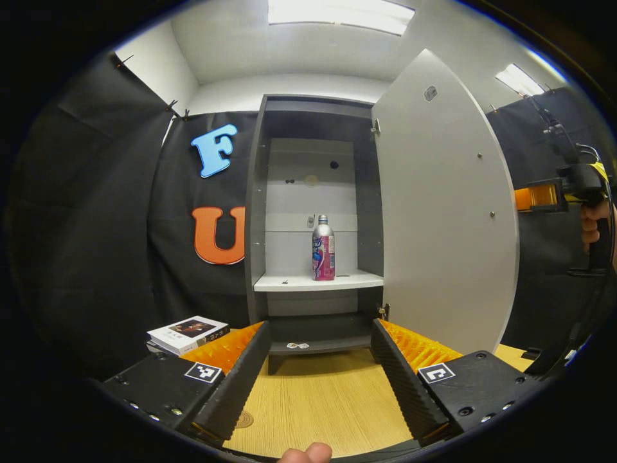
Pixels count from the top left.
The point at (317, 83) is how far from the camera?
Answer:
1.331 m
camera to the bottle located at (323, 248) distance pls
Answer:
0.534 m
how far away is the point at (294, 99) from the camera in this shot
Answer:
0.521 m
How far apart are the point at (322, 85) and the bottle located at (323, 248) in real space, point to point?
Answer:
1.675 m
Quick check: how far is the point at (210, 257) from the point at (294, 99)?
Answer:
0.782 m
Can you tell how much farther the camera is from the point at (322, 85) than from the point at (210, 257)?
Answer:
0.491 m
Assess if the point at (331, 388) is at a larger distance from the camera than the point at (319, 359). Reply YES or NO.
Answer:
NO
